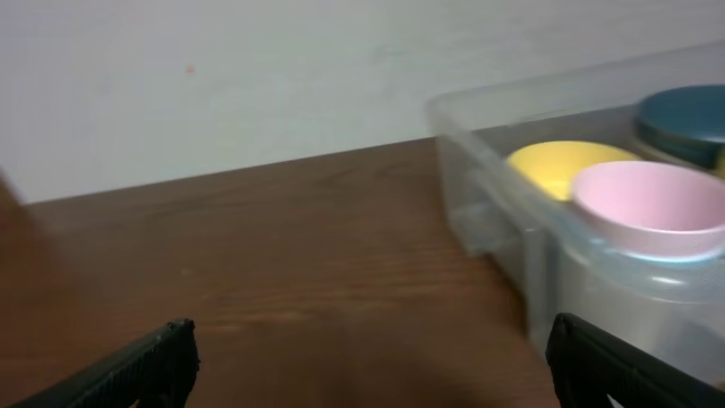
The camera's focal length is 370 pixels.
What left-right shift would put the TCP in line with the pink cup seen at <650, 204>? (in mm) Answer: 162 mm right
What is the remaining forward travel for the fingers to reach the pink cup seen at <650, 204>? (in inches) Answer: about 4.5 in
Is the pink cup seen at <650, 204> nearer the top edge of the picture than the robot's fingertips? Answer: yes
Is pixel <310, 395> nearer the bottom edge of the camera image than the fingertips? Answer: yes
